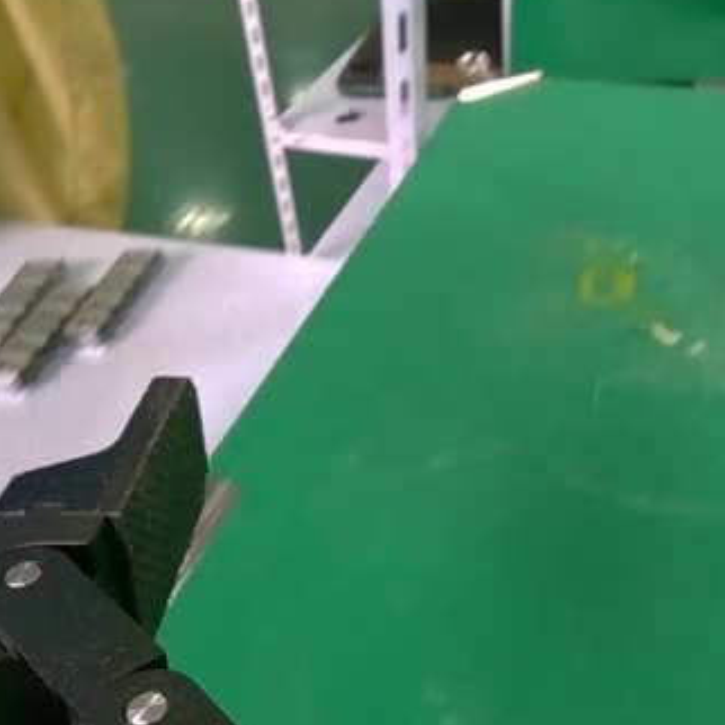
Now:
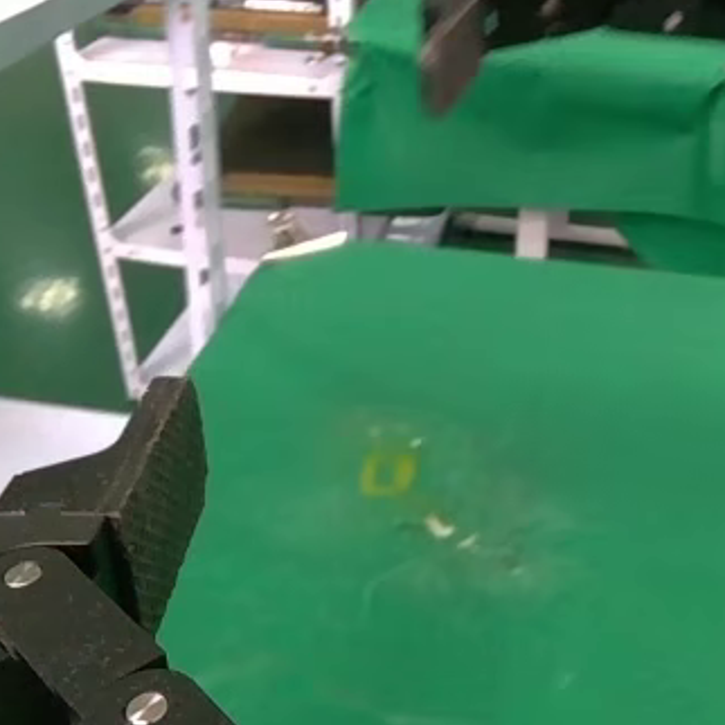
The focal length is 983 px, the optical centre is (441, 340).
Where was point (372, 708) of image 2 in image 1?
[612, 492]
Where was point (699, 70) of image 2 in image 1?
out of view
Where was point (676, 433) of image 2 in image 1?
out of view
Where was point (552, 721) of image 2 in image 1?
out of view
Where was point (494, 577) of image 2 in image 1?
out of view
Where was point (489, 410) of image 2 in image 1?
[709, 229]
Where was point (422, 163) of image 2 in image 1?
[597, 32]
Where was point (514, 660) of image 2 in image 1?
out of view
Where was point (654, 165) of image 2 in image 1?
out of view
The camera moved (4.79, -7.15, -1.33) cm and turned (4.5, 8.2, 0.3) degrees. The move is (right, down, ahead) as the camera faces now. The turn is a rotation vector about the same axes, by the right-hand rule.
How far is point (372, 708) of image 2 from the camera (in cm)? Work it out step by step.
In image 1: (612, 492)
Lens distortion: small
Without the rotation = (612, 492) rotated by (-4.5, -8.2, -0.3) degrees = (472, 569)
Disparity in y = 569 - 708 = -139 px
Pixels from centre = 569 - 340 = 229 px
Depth = (focal length * move down - pixels from centre * move ahead) / disparity = (983 * (-7.15) - 229 * (-1.33)) / (-139) = (-7028.45 - (-304.57)) / (-139) = -6723.88 / (-139) = 48.4 cm
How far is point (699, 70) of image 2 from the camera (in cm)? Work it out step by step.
In image 1: out of view, so can't triangulate
Estimated depth ≈ 150.2 cm
